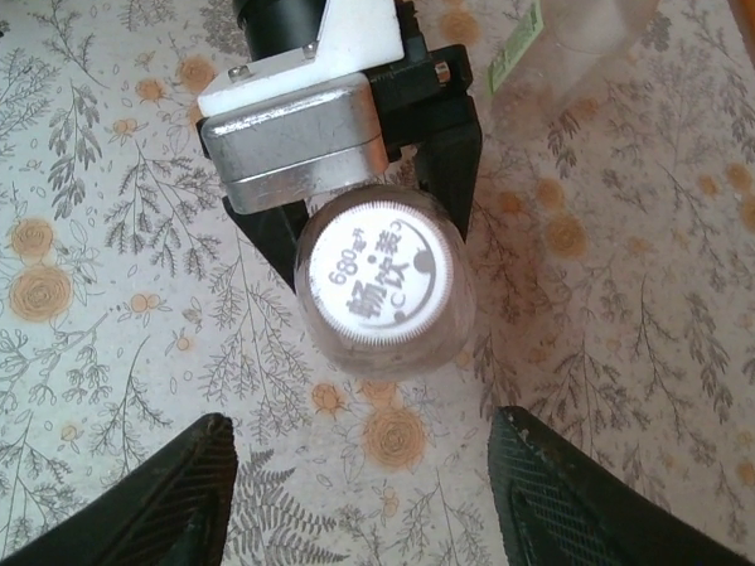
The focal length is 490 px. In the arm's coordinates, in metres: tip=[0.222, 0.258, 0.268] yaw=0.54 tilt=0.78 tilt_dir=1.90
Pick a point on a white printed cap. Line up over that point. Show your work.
White printed cap: at (381, 276)
Where the gripper would land: (287, 419)
Offset right in the picture ≈ 0.002 m
Offset up in the picture ≈ 0.029 m
Picture right, in the arm's axes = (cos(yaw), sin(yaw)) = (cos(0.54), sin(0.54)) = (0.858, 0.514)
Picture up, in the arm's axes = (-sin(yaw), cos(yaw)) = (-0.514, 0.858)
Move = offset right * picture right + offset up * picture up = 0.002 * (0.858, 0.514) + 0.029 * (-0.514, 0.858) = (-0.013, 0.026) m
New position = tip + move = (0.222, 0.258) + (-0.013, 0.026) = (0.209, 0.284) m
Distance to move = sqrt((-0.013)^2 + 0.026^2) = 0.029 m
Already lined up (within 0.02 m)? 0.029 >= 0.02, so no
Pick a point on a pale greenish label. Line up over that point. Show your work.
Pale greenish label: at (516, 52)
Where the gripper would land: (287, 419)
Offset right in the picture ≈ 0.152 m
Offset up in the picture ≈ 0.250 m
Picture right, in the arm's axes = (cos(yaw), sin(yaw)) = (cos(0.54), sin(0.54)) = (0.858, 0.514)
Picture up, in the arm's axes = (-sin(yaw), cos(yaw)) = (-0.514, 0.858)
Move = offset right * picture right + offset up * picture up = 0.152 * (0.858, 0.514) + 0.250 * (-0.514, 0.858) = (0.002, 0.293) m
New position = tip + move = (0.222, 0.258) + (0.002, 0.293) = (0.224, 0.551) m
Distance to move = sqrt(0.002^2 + 0.293^2) = 0.293 m
Already lined up (within 0.02 m)? 0.293 >= 0.02, so no
